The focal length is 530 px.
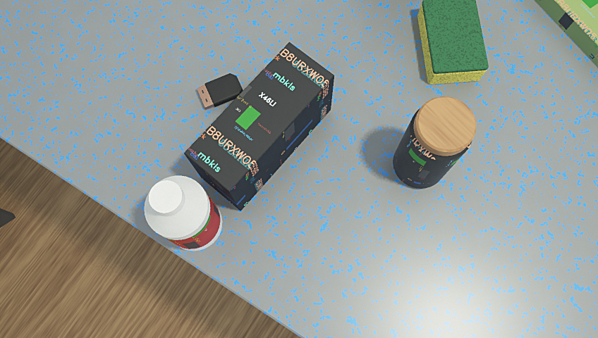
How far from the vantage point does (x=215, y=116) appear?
0.633 meters

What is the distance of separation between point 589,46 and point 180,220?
52.3 centimetres

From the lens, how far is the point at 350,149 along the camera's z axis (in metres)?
0.618

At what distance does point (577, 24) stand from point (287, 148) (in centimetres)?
38.3

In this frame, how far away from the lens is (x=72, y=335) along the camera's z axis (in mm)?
1247

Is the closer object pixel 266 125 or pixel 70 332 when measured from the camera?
pixel 266 125

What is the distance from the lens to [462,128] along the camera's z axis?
484 mm

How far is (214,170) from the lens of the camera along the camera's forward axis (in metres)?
0.517

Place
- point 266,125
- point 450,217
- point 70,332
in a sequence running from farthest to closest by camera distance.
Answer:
point 70,332 → point 450,217 → point 266,125

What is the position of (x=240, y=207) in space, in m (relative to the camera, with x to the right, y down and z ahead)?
(-0.065, 0.043, 0.584)

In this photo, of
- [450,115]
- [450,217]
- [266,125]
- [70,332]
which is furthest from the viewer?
[70,332]

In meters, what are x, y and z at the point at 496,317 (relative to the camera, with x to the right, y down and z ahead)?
(0.210, 0.158, 0.561)

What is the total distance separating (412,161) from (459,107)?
0.073 m

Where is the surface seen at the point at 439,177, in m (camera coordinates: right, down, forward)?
(0.151, 0.009, 0.565)

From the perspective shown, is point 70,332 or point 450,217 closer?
point 450,217

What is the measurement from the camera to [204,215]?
1.657 ft

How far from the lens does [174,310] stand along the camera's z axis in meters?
1.259

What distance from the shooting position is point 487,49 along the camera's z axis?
0.653 m

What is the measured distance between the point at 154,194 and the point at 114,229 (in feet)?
3.015

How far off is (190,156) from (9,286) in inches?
39.88

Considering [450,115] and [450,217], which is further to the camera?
[450,217]

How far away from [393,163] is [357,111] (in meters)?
0.078

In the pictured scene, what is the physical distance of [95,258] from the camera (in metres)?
1.299
